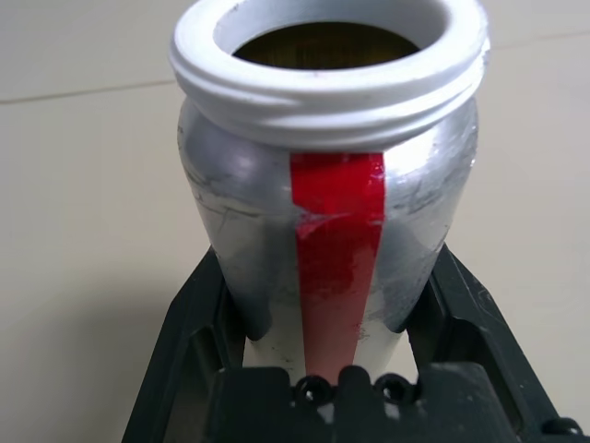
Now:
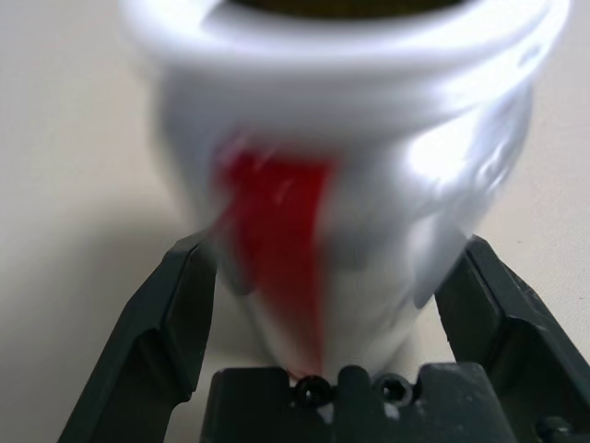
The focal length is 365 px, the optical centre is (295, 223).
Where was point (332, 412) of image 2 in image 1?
on the gripper
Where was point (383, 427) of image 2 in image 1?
on the gripper
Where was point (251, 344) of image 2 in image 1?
hidden
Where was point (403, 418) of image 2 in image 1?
on the gripper
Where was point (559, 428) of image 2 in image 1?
on the gripper
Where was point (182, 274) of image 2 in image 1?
on the gripper
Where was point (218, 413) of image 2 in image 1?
on the gripper
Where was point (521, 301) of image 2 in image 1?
on the gripper
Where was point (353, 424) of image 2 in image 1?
on the gripper
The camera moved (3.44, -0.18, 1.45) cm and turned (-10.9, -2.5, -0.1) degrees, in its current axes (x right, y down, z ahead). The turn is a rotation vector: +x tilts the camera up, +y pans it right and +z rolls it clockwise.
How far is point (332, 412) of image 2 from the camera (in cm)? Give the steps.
Match in image 1: it moves with the camera, so can't triangulate
Depth ≈ 5.9 cm
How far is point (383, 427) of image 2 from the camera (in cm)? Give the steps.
Match in image 1: it moves with the camera, so can't triangulate
Depth ≈ 5.6 cm
